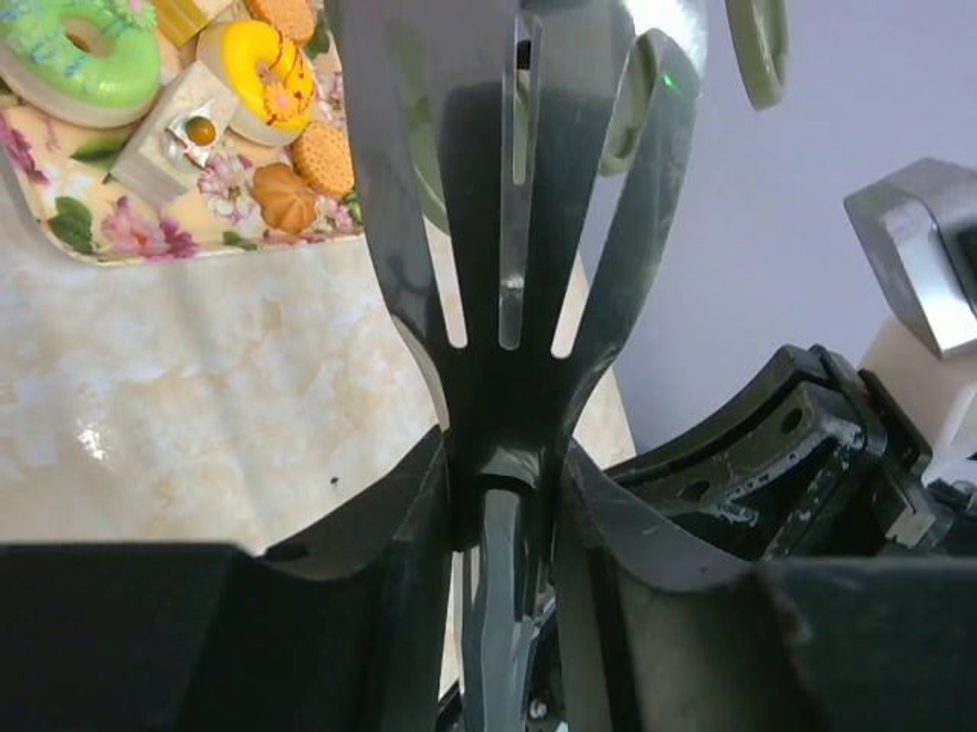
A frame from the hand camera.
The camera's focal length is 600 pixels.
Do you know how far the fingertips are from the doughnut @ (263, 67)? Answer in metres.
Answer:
About 0.293 m.
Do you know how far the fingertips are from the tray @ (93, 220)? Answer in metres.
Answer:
About 0.244 m.
